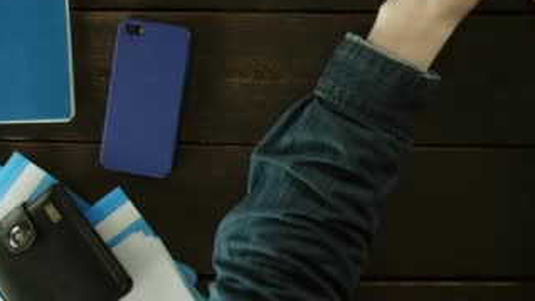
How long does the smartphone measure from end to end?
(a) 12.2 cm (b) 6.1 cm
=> a
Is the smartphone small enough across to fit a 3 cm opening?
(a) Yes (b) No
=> b
